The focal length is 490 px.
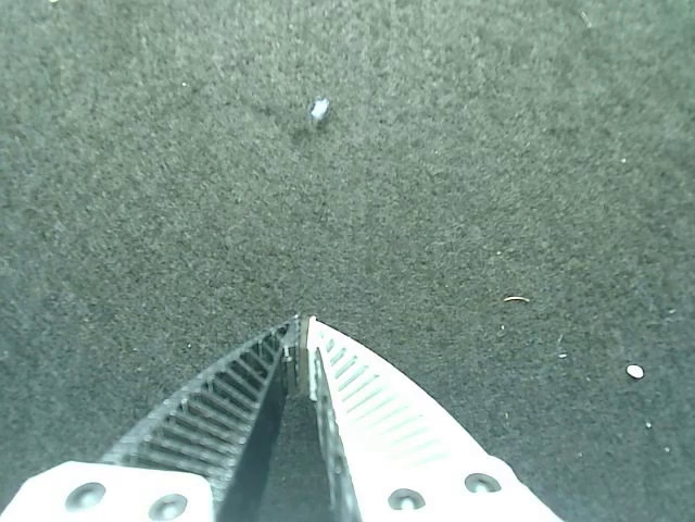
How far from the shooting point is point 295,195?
169 millimetres

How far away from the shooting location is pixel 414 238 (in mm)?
165

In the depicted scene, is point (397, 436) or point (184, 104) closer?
point (397, 436)

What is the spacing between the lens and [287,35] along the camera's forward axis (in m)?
0.174

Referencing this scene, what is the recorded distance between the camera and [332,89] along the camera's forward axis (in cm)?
17.1

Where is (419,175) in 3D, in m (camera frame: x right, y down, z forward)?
(0.026, -0.031, 0.167)

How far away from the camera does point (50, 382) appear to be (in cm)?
17.2

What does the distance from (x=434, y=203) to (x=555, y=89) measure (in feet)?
0.181

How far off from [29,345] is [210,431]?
0.116 m

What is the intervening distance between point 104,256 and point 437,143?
0.400 ft

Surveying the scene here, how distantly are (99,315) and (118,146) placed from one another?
6.1 cm

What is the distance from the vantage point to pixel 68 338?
172mm

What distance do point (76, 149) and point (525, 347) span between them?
0.170 metres

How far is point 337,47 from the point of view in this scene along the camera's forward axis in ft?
0.565

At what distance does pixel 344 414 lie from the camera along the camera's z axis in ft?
0.328

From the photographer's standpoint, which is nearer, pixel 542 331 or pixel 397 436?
pixel 397 436

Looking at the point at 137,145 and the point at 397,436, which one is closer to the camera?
the point at 397,436

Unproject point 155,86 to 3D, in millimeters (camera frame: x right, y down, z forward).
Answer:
(-67, -65, 177)

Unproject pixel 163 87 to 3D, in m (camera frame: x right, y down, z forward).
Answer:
(-0.064, -0.064, 0.176)

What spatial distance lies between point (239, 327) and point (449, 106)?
10.4cm

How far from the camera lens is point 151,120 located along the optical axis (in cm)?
17.6
